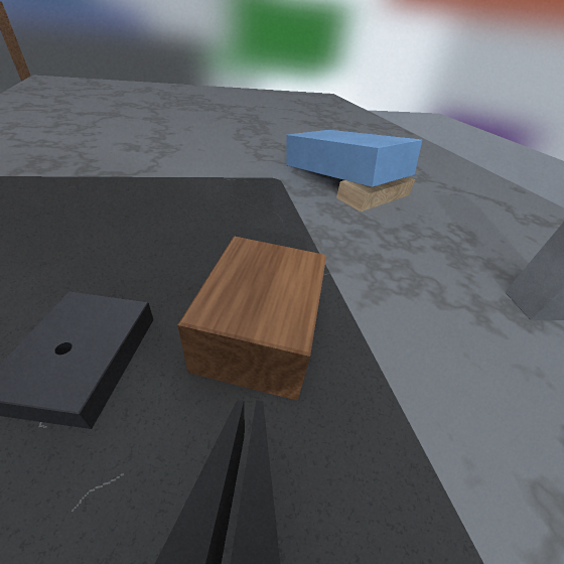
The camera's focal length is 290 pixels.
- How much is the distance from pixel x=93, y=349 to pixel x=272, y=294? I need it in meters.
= 0.090
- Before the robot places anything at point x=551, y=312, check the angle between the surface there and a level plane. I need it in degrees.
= 90
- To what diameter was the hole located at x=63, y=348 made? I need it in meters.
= 0.007
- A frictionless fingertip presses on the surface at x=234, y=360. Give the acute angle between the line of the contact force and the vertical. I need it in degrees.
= 90
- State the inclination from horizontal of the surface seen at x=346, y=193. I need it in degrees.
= 90
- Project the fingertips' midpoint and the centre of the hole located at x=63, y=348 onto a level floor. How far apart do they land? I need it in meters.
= 0.100
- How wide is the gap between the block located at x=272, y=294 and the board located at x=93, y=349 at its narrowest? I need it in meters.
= 0.032
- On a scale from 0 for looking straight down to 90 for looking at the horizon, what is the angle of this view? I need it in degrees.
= 48
